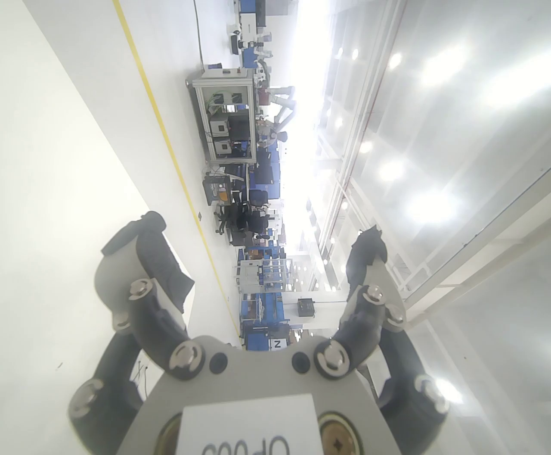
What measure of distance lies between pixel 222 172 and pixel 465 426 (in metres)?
6.955

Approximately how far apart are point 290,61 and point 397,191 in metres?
4.158

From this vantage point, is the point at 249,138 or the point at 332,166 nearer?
the point at 249,138

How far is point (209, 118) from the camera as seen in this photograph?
3.035 meters

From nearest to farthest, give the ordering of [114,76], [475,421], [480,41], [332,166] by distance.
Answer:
[114,76]
[480,41]
[475,421]
[332,166]

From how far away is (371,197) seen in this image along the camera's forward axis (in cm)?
571.9

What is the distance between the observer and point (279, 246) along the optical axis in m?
6.716

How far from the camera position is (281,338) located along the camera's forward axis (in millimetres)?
6112

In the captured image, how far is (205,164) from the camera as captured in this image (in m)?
3.329

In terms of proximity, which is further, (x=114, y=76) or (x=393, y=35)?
(x=393, y=35)

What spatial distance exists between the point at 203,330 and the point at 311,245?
195.21 inches

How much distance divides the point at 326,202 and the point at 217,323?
533.7 cm

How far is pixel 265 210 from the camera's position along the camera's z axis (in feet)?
15.029

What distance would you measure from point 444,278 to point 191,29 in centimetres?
635.5

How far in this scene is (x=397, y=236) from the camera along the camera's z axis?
507.0cm

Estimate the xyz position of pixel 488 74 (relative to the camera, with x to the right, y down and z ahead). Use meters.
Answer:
(3.409, -2.309, 2.921)

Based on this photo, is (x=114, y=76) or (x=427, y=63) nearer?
(x=114, y=76)

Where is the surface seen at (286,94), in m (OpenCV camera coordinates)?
(0.379, -2.275, 3.325)

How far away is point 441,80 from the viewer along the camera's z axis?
3554 mm

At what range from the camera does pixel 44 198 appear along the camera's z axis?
0.974 ft

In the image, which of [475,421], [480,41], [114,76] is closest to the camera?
[114,76]

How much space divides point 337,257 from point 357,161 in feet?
11.459

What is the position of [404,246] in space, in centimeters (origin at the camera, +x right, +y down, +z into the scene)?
(359.4, 51.8, 495.0)
